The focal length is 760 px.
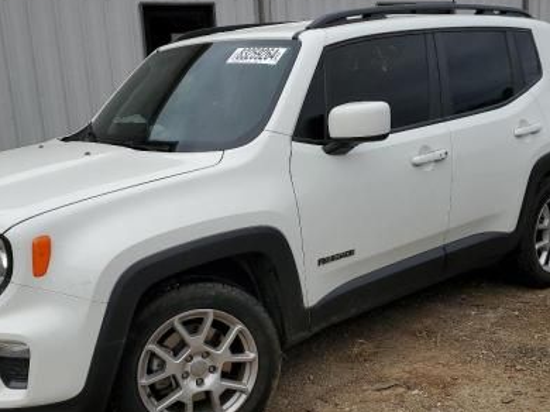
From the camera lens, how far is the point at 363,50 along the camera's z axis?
157 inches

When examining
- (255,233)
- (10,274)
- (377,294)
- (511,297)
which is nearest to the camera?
(10,274)

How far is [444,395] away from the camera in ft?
12.0

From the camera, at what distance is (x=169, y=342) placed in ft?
10.2

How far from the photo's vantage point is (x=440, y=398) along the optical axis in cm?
363

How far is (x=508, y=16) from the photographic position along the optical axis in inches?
198

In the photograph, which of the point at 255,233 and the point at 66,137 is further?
the point at 66,137

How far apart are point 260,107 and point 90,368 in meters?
1.46

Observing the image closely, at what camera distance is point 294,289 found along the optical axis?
11.4ft

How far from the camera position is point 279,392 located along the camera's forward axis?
3798mm

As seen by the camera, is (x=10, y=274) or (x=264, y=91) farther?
(x=264, y=91)

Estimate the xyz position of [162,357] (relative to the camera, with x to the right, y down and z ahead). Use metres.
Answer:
(-0.46, 0.62, 3.06)

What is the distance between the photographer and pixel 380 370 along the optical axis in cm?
400

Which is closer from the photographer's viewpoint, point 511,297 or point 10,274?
point 10,274

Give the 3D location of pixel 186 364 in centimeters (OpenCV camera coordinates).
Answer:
(-37, 66, 313)

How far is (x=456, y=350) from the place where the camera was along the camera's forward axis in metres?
4.21

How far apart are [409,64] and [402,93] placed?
7.8 inches

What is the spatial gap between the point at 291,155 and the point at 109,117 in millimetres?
1363

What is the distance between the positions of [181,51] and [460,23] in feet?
5.43

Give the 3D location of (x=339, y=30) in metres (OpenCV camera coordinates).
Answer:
(0.32, -0.89, 3.89)

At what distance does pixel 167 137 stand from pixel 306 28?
0.89 metres

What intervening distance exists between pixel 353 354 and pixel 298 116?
1.44 meters

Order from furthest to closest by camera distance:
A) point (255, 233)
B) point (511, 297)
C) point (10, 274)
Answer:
point (511, 297) → point (255, 233) → point (10, 274)
